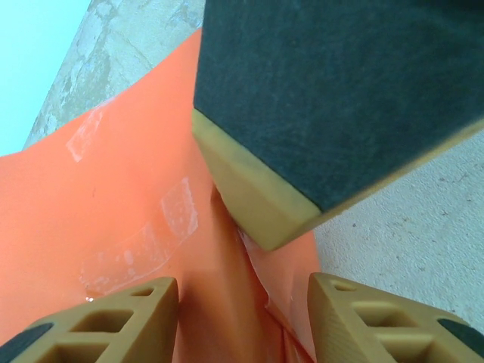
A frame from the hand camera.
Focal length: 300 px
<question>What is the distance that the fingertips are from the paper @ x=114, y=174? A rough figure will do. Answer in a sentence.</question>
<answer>Right now, the paper @ x=114, y=174 is 7 cm from the gripper tips.</answer>
